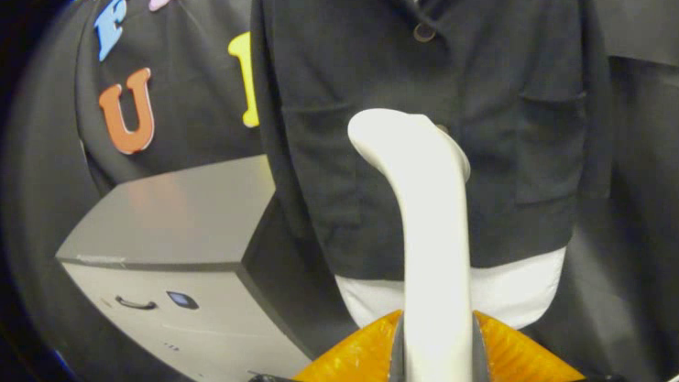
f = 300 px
The z-distance from the camera to the dark jacket at pixel (436, 91) is two hundred seventy-three millimetres.
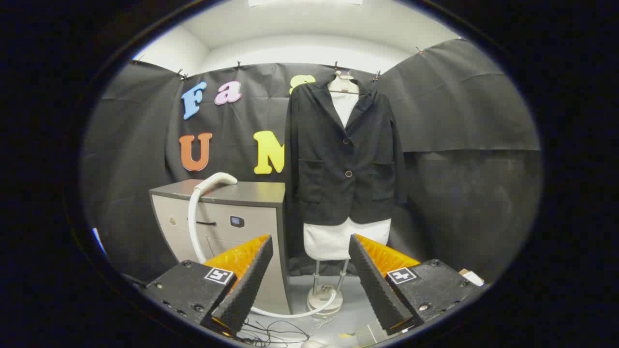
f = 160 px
The z-distance from the camera to the black jacket at pixel (344, 154) is five hundred eight millimetres.
